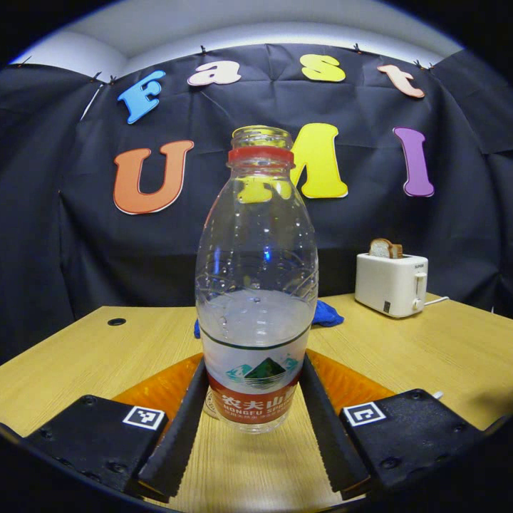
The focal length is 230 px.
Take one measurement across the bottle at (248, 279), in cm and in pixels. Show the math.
Physical span ~ 5.5 cm
Endpoints: (195, 279), (317, 279)
Span in the image = 317 - 195 = 122 px
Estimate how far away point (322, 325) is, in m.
0.47
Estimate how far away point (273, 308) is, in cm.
9.1
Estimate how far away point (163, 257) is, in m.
0.65
